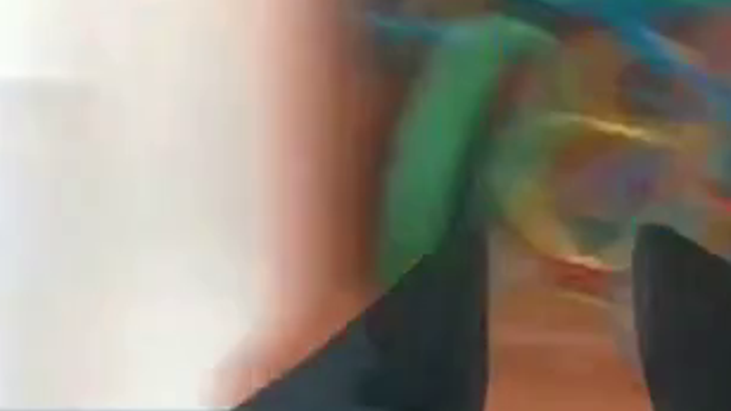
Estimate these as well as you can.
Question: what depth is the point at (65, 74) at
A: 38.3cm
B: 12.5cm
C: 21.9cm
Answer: C: 21.9cm

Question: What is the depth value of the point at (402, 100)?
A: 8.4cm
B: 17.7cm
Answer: B: 17.7cm

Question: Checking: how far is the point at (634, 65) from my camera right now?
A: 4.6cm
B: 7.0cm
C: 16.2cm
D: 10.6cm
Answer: C: 16.2cm

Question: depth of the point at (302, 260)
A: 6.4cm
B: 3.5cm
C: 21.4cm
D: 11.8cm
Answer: C: 21.4cm

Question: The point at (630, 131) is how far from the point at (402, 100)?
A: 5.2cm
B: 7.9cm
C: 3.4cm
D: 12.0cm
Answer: A: 5.2cm

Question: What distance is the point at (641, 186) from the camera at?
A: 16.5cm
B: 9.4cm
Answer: A: 16.5cm

